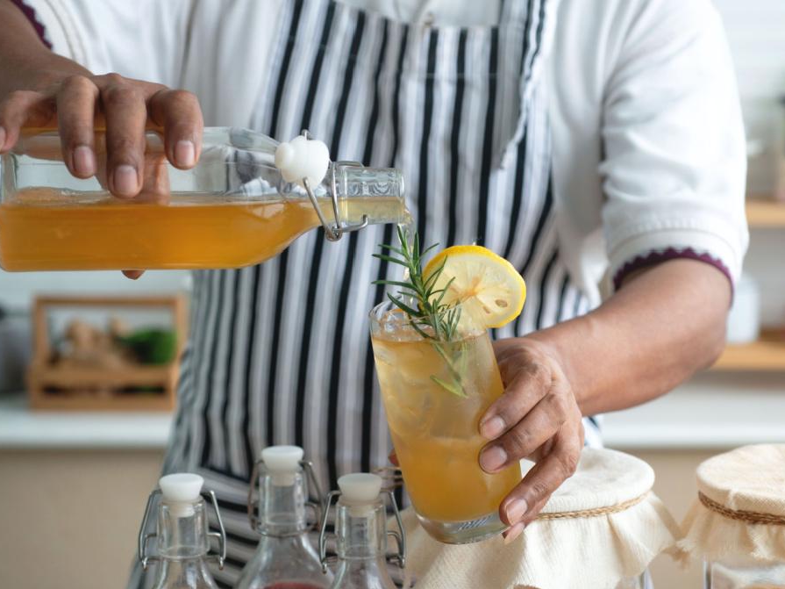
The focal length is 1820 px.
the tall glass depth: 107 cm.
the beige fabric cover near (x=556, y=540) depth value: 113 cm.
camera-to-rosemary sprig distance: 105 cm.
the bottle with dark red liquid near (x=281, y=564) depth value: 116 cm.
